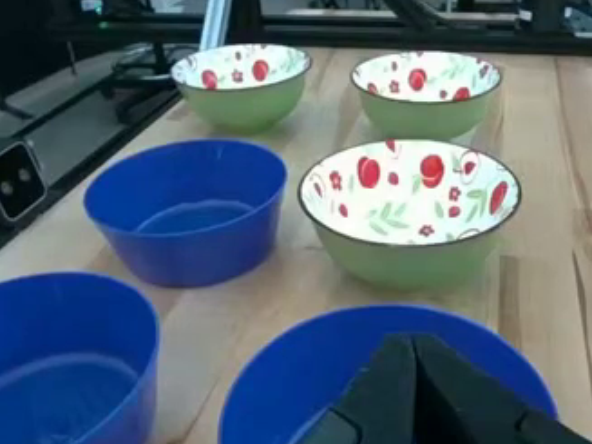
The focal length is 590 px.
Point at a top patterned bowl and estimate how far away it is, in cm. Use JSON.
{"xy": [431, 80], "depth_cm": 52.5}
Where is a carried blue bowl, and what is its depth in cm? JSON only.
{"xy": [299, 374], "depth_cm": 24.0}
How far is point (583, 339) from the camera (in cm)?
30.3
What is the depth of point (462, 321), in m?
0.239
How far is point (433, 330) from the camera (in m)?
0.247
